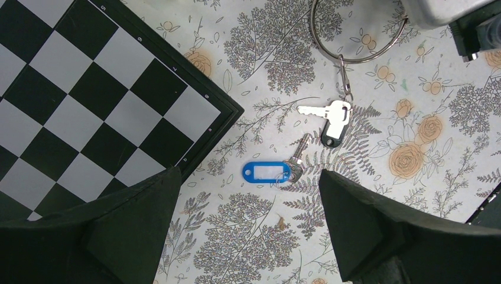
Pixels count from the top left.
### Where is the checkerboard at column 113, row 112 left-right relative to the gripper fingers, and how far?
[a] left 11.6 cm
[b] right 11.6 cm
[a] left 11.6 cm

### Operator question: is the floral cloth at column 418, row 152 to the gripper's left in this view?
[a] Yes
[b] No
[b] No

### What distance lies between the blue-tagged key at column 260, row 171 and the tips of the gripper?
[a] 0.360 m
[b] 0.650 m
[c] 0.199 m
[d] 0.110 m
[d] 0.110 m

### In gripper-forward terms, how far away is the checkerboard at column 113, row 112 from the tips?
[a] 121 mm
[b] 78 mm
[b] 78 mm

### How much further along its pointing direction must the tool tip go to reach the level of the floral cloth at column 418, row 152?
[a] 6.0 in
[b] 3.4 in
[b] 3.4 in

